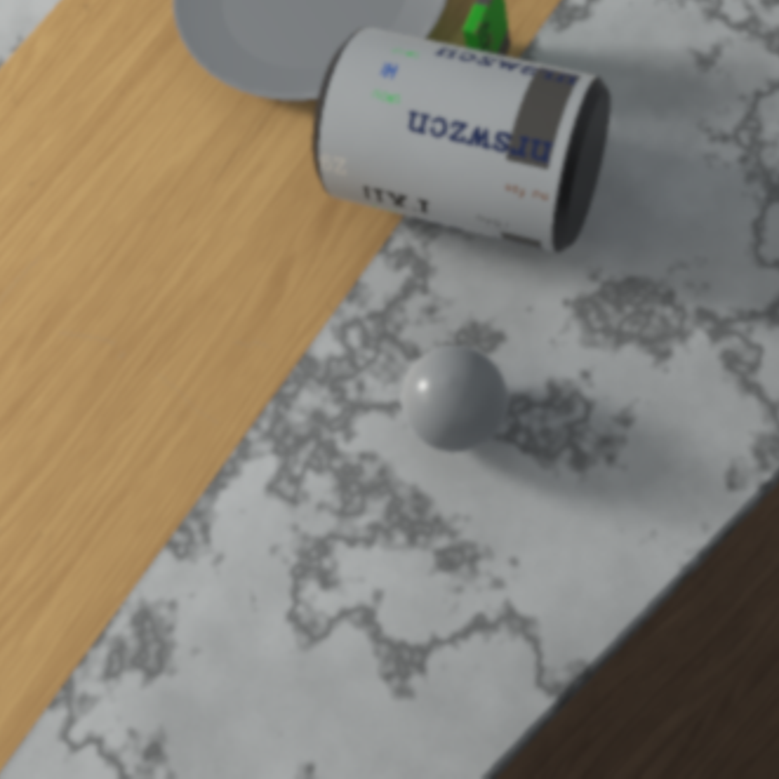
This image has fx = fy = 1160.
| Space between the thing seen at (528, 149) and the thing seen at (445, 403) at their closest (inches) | 1.9 |
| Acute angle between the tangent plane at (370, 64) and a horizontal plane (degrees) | 6 |
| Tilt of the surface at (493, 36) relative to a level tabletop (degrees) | 90 |
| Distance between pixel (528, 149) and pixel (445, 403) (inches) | 4.1 |
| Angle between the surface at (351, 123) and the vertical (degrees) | 56 |
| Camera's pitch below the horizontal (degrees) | 68 |
